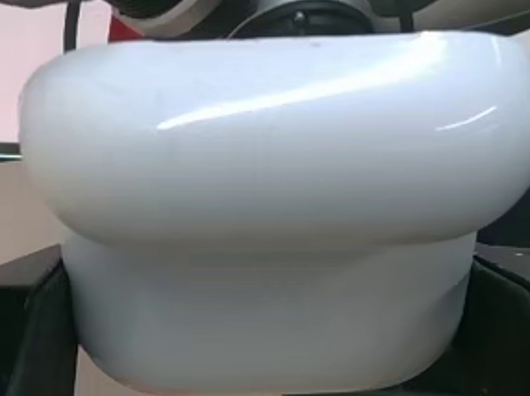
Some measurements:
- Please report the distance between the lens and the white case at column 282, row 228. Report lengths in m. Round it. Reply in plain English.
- The white case at column 282, row 228 is at a depth of 0.07 m.
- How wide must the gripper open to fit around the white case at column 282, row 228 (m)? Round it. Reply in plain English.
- Side to side, the width of the white case at column 282, row 228 is about 0.05 m.
